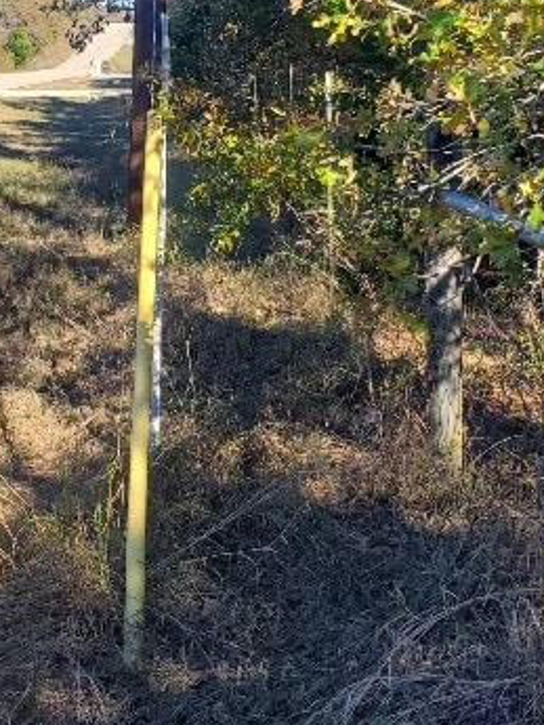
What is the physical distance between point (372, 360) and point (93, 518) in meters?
2.14

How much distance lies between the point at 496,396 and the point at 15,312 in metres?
3.43

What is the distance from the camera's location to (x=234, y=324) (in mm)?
6682

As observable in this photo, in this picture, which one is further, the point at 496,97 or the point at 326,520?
the point at 326,520

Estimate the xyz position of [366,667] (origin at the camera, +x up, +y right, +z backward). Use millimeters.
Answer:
(-892, 280, -3240)

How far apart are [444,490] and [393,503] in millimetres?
207

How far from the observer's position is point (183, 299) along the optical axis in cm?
734

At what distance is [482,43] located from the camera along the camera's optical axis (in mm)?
2272

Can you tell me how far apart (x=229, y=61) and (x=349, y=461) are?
539 centimetres

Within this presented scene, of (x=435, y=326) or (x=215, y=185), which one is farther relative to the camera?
(x=435, y=326)

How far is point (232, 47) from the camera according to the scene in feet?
28.6

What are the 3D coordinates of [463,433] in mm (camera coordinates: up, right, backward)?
(-317, 870, -4876)

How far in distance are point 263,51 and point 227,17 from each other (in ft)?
2.41

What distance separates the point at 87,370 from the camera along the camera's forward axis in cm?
593

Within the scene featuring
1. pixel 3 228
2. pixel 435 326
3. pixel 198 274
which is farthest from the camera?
pixel 3 228

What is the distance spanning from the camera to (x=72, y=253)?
30.0 ft

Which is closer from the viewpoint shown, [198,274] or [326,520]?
[326,520]

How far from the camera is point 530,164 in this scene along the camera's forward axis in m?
3.12

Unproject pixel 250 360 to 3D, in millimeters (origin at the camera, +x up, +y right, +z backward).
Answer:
(20, -119, -5999)

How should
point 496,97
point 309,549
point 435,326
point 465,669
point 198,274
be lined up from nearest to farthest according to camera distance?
point 496,97
point 465,669
point 309,549
point 435,326
point 198,274

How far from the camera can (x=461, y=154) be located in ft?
13.0

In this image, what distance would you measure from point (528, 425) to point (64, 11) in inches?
300

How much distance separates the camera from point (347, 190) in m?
3.34
